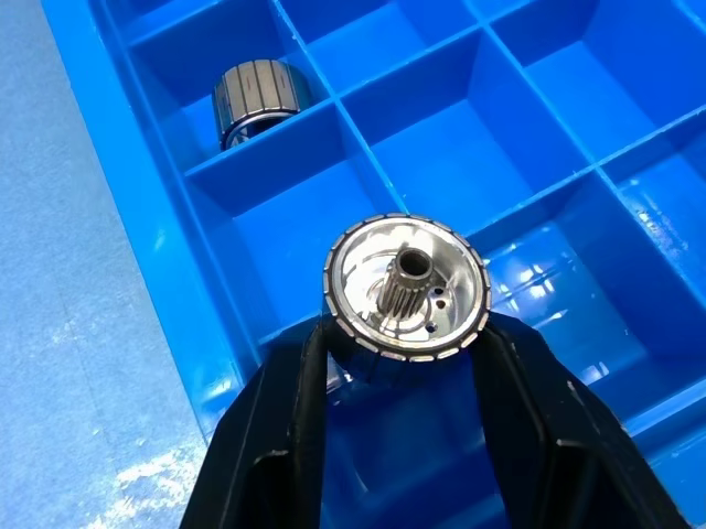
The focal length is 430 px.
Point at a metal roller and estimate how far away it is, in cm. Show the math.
Location: (258, 94)
Opposite edges: (216, 116), (300, 74)
Size in pixels = sqrt((300 - 216)**2 + (116 - 74)**2) = 94 px
Physical size ~ 3.3 cm
Depth = focal length * physical size / size in pixels = 430 * 3.3 / 94 = 15.1 cm
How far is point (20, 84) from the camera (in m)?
0.211
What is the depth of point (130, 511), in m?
0.142
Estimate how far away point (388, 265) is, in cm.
9.6
